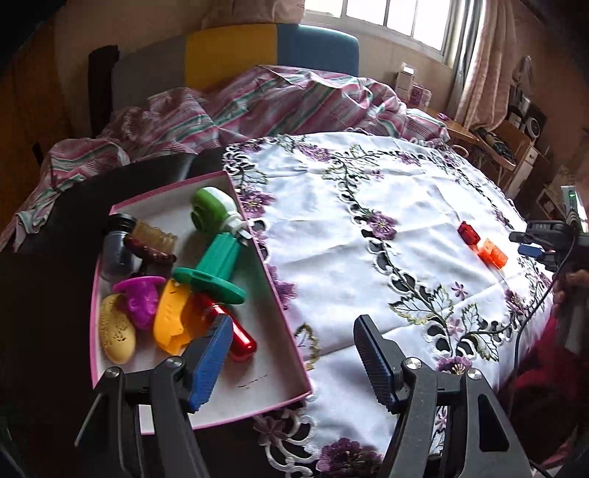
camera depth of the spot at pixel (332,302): 223 mm
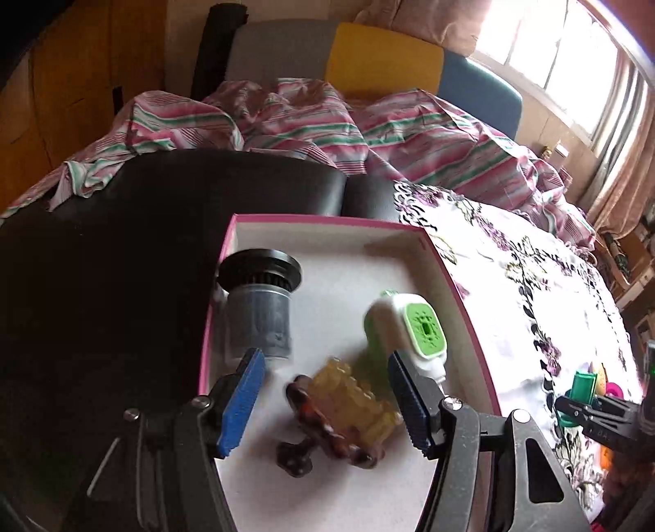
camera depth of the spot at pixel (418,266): 238 mm
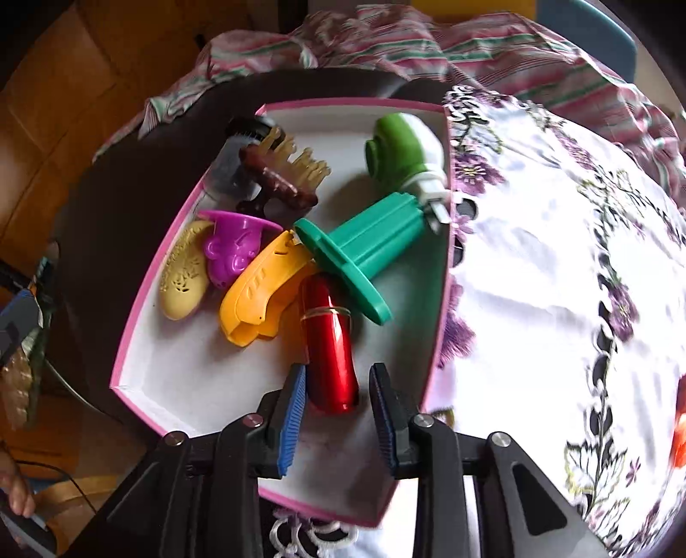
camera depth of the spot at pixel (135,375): 147 mm
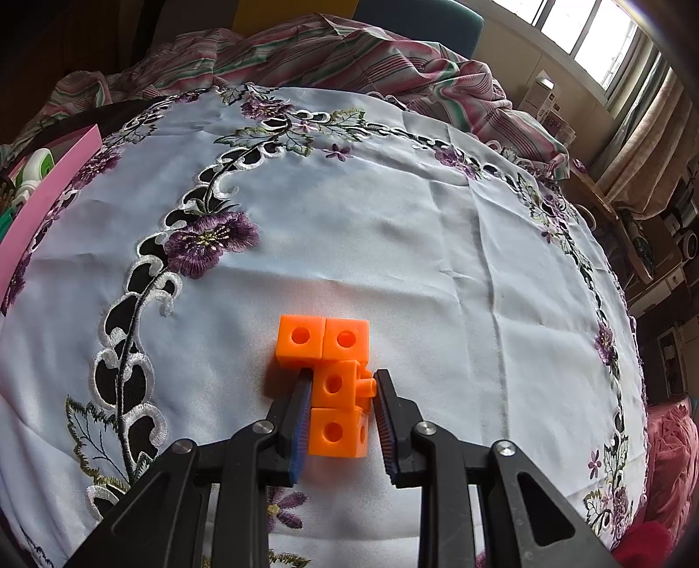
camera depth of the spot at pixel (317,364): 111 mm
